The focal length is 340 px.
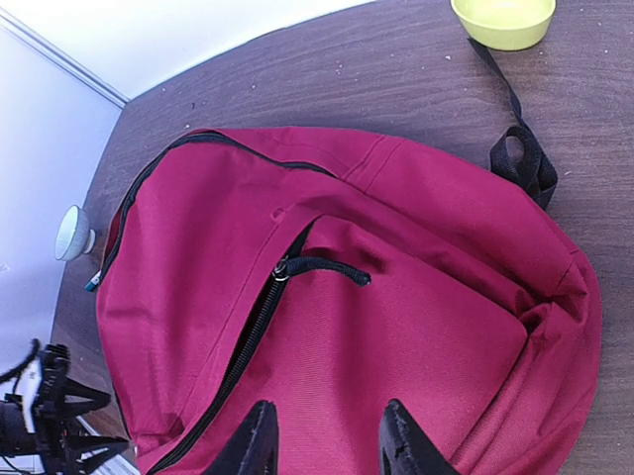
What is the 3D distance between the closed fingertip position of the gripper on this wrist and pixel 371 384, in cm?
8.7

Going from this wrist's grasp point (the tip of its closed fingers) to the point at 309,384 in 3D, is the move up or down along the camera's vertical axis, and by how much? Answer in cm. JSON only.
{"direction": "down", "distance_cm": 2.8}

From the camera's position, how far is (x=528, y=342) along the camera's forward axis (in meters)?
0.158

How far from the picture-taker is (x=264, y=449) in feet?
0.261

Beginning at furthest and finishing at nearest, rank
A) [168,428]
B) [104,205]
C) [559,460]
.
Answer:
[104,205] → [168,428] → [559,460]

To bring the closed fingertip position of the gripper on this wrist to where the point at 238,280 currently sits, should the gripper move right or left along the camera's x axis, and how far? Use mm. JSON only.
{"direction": "left", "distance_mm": 63}

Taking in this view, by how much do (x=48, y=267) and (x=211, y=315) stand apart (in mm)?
644

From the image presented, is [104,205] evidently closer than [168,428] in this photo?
No

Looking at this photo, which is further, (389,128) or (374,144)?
(389,128)

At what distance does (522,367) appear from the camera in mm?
155

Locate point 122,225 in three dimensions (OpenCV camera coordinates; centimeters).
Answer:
(-19.6, -1.0, 29.1)

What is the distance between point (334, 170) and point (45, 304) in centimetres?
75.0

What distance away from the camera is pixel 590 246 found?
0.202 meters

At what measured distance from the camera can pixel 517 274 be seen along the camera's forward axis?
186 mm

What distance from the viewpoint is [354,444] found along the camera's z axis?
0.160 metres

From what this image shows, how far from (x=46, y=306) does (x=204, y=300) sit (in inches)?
25.09

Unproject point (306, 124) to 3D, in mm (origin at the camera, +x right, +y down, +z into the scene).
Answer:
(-18, -130, 378)

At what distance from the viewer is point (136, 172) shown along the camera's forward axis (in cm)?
54.9

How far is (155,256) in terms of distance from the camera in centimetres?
26.0

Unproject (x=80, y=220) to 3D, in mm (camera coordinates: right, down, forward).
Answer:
(-443, -28, 506)

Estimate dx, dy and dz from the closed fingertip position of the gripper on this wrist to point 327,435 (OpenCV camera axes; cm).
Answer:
(0.1, 5.7, 7.2)

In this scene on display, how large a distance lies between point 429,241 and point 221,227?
0.162 meters

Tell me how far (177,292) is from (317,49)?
1.210 ft

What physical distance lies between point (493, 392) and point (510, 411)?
16 mm

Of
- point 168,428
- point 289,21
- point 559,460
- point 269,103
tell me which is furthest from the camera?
point 289,21

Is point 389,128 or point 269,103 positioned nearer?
point 389,128

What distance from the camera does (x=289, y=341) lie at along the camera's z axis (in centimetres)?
18.3
